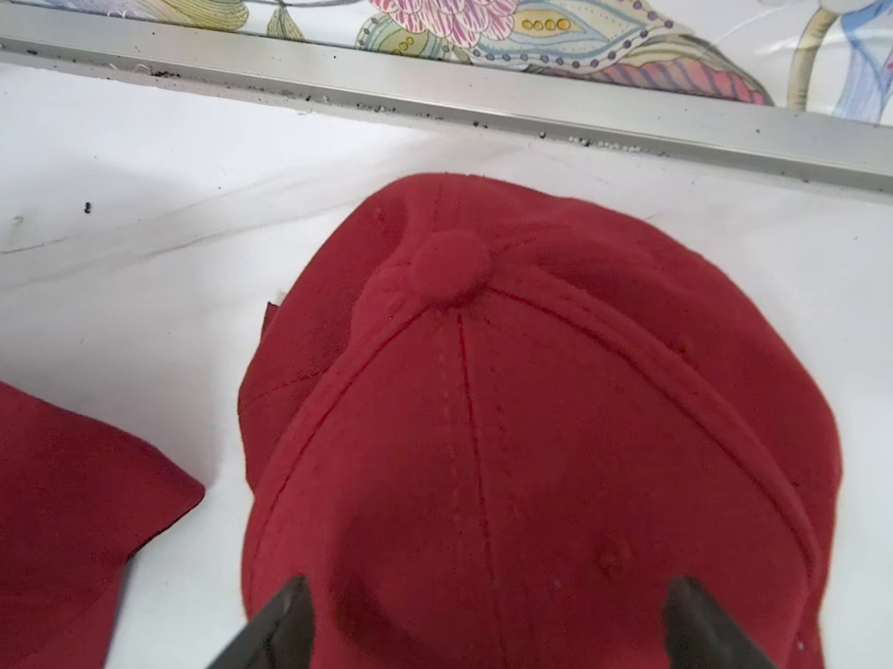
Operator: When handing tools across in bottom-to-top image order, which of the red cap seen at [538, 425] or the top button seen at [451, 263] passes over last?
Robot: The top button.
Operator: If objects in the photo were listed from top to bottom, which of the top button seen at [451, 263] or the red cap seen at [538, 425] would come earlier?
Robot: The top button.
